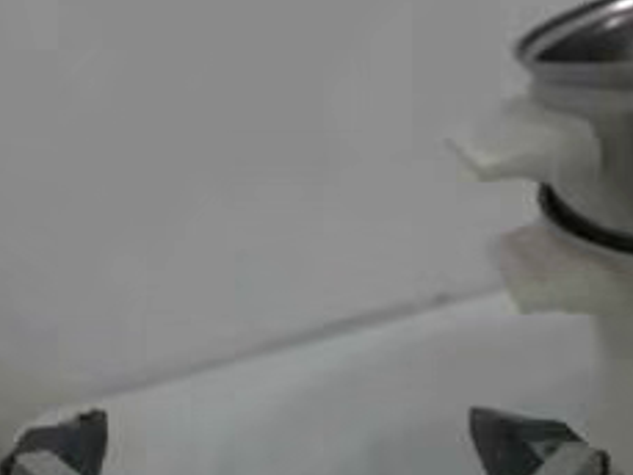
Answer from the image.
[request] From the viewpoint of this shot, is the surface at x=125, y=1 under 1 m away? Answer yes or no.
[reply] yes
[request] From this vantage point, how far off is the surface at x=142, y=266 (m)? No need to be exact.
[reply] Somewhere near 0.74 m.
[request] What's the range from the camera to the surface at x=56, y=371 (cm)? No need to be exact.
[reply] The camera is 77 cm from the surface at x=56, y=371.
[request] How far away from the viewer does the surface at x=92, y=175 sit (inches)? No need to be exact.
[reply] It's 28 in away.
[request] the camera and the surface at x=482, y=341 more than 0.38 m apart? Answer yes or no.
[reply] yes
